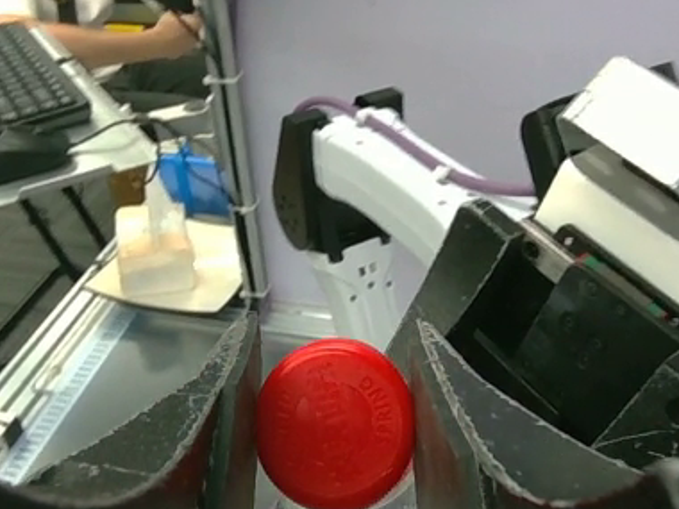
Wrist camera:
measured depth of pixel x=0, y=345: 221.0 cm
measured depth of the red cap located at x=336, y=425: 12.9 cm
pixel x=36, y=238 depth estimate: 267.3 cm
depth to pixel x=483, y=402: 9.8 cm
depth separation pixel x=201, y=436 to pixel x=331, y=279: 48.3 cm
which farther pixel x=84, y=197 vs pixel x=629, y=84: pixel x=84, y=197
